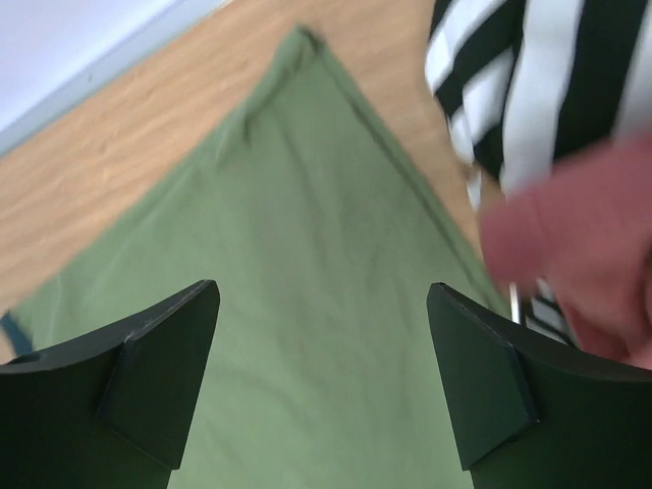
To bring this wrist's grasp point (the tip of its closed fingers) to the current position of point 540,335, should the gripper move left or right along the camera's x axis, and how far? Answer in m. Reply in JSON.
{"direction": "right", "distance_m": 0.053}

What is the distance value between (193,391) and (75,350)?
5.2 centimetres

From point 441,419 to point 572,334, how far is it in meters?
0.11

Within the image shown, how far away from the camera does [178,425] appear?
0.11m

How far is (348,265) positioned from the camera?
0.885ft

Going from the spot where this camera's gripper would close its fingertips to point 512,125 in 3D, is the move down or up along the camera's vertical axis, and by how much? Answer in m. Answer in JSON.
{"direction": "up", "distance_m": 0.067}

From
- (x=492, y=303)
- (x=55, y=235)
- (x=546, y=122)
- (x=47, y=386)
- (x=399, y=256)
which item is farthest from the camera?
(x=55, y=235)

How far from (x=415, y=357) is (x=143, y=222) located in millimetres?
251

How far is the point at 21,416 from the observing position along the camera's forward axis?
0.184 feet

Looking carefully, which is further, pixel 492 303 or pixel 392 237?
pixel 392 237

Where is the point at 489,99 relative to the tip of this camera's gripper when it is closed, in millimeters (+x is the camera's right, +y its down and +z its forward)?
(73, -80, 21)

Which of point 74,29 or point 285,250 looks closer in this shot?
point 285,250

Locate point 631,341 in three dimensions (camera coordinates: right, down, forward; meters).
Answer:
(0.106, 0.034, 0.138)

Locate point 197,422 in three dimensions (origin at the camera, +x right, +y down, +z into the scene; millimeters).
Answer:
(-111, 151, 336)

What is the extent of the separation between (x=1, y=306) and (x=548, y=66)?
559mm

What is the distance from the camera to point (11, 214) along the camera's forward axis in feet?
1.40

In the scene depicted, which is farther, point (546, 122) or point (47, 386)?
point (546, 122)

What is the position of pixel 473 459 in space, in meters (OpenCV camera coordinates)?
(0.038, 0.057, 0.104)

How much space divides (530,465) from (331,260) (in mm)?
204

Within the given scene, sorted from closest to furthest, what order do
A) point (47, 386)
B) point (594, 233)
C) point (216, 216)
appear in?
1. point (47, 386)
2. point (594, 233)
3. point (216, 216)

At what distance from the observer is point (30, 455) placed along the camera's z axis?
2.41 inches

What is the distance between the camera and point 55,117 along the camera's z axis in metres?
0.39

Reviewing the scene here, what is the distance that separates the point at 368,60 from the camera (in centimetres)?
25.5

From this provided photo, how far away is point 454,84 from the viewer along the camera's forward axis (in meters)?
0.18

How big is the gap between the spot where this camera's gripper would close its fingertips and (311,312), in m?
0.14

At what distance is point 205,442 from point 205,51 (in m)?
0.32

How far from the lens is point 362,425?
0.900 feet
